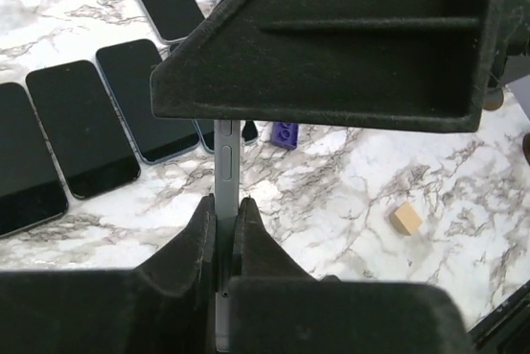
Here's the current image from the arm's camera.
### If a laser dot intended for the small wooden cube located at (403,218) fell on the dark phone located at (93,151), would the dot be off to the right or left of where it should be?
left

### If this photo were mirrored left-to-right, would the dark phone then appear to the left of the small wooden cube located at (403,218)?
no

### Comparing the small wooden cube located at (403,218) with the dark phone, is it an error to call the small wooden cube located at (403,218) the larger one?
yes

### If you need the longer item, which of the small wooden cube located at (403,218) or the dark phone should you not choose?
the small wooden cube

